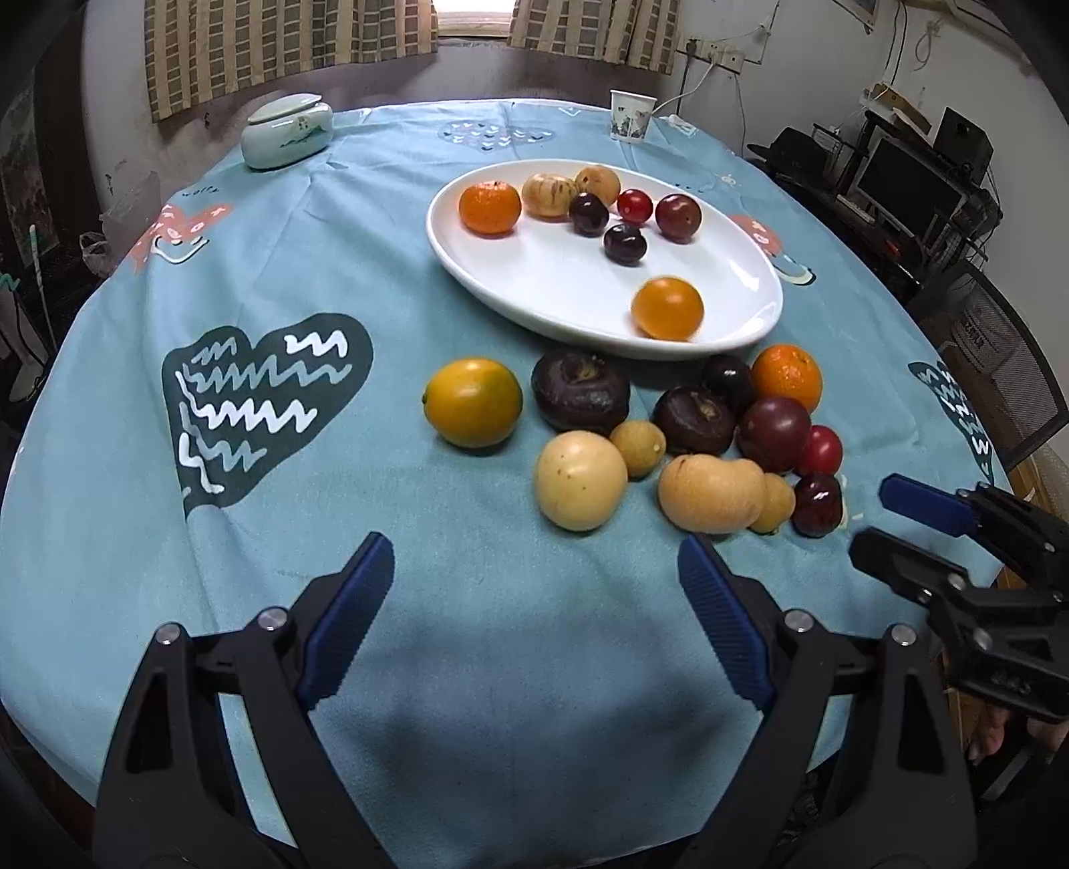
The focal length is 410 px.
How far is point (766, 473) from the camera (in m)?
0.182
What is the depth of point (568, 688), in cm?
12.3
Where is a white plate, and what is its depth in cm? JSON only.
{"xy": [548, 295], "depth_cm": 24.5}
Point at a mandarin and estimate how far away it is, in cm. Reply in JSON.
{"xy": [490, 208], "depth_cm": 25.7}
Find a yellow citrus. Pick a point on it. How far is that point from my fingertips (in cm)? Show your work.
Where the fingertips would meet: pixel (533, 531), depth ≈ 13.1 cm
Yellow citrus: pixel (473, 402), depth ≈ 16.2 cm
Forward = object depth - fingertip depth = 16.2 - 13.1 = 3.1 cm
Right of the fingertips ≈ -2.4 cm
Down from the fingertips ≈ -4.4 cm
Distance = √(forward² + right² + down²) = √(3.1² + (-2.4)² + (-4.4)²) = 5.9 cm
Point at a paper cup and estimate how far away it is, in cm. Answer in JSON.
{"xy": [632, 115], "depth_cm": 47.8}
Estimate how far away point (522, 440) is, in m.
0.187
